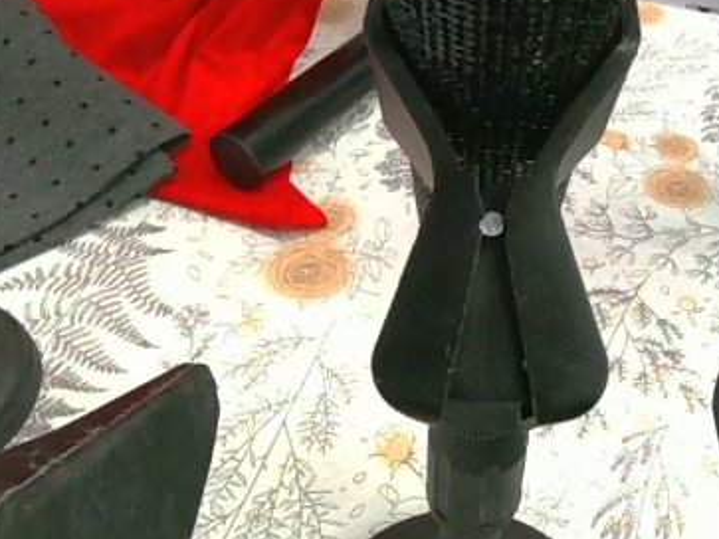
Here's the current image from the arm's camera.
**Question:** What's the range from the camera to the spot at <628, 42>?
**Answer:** About 14.7 centimetres.

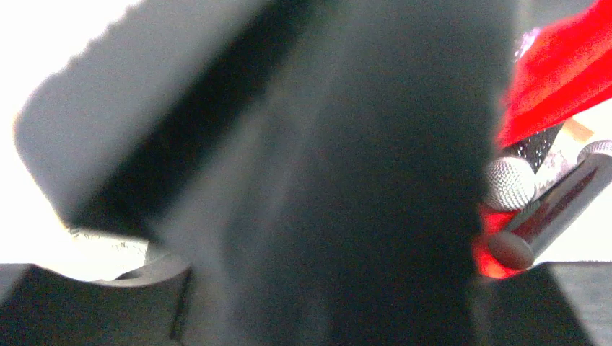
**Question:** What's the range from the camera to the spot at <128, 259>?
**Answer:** About 22.8 centimetres.

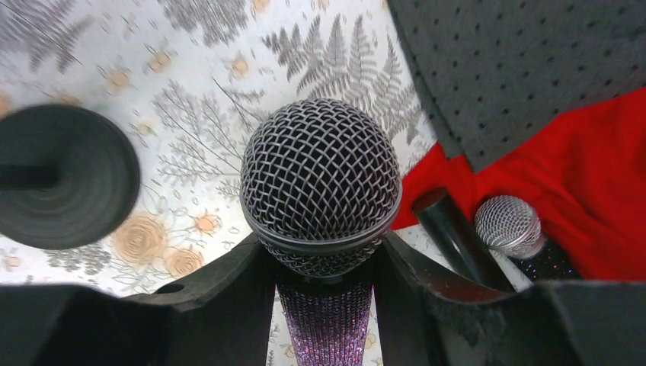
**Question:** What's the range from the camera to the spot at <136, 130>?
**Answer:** About 26.1 centimetres.

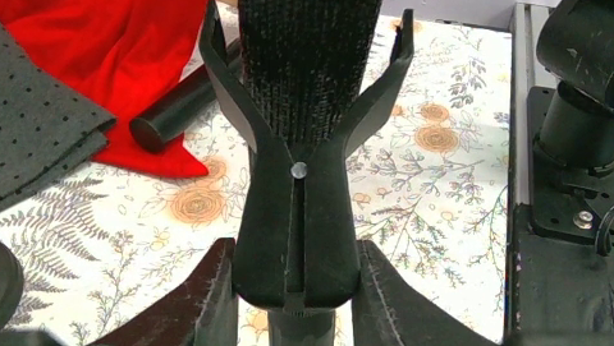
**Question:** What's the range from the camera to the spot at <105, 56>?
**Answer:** About 52.6 centimetres.

